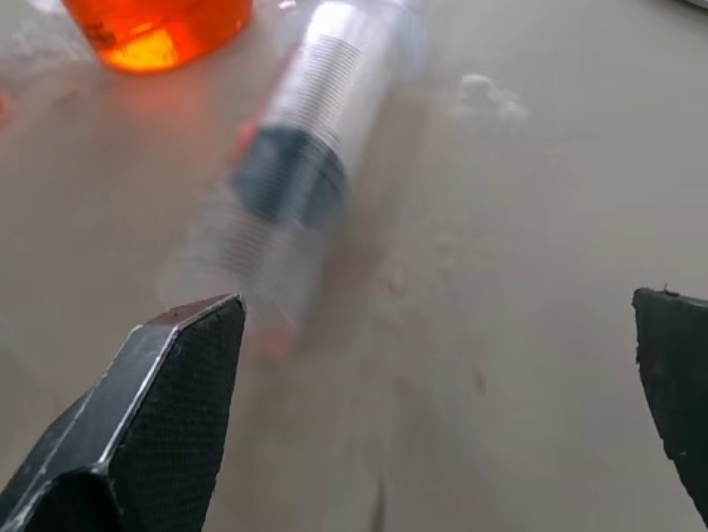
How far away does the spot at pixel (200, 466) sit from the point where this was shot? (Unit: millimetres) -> 79 millimetres
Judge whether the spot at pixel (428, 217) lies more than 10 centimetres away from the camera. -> yes
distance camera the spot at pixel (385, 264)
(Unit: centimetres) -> 16.2 centimetres
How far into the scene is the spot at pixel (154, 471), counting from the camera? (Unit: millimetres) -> 67 millimetres
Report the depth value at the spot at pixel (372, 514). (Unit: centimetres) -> 11.9 centimetres
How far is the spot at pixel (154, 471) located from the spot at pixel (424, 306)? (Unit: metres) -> 0.094 metres
